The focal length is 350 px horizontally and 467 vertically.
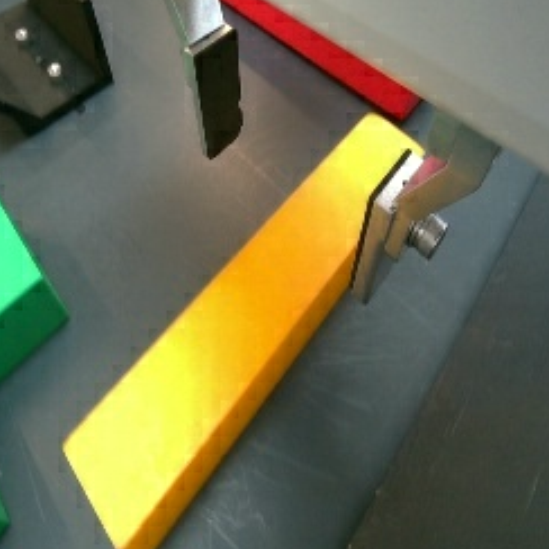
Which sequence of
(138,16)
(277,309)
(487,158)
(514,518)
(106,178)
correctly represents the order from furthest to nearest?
(138,16) > (106,178) > (277,309) > (514,518) > (487,158)

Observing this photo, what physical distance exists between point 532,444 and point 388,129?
0.441 ft

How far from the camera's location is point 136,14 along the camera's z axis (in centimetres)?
30.7

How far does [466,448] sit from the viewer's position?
13.7 cm

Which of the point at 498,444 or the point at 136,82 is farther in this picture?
the point at 136,82

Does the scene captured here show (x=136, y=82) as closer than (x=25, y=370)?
No

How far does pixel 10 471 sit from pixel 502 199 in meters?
0.297

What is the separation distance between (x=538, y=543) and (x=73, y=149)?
0.281 meters

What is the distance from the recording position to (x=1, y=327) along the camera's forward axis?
6.14 inches

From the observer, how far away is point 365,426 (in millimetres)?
167

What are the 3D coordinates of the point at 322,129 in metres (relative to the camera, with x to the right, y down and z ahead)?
(0.035, -0.078, 0.252)

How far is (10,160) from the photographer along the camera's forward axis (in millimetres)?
229

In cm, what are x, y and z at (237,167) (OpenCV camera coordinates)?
(-2.5, -5.3, 23.4)

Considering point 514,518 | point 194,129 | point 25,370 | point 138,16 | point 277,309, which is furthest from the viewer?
point 138,16

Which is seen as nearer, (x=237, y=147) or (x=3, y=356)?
(x=3, y=356)

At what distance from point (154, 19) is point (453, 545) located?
1.130 ft

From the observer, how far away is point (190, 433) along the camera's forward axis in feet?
0.418

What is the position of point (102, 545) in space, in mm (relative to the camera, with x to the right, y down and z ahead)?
(-71, 85, 143)

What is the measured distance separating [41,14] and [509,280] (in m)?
0.373

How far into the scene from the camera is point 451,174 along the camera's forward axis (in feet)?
0.284

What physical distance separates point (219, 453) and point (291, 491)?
0.117 feet

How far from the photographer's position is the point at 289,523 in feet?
0.490

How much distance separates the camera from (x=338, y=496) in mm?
154
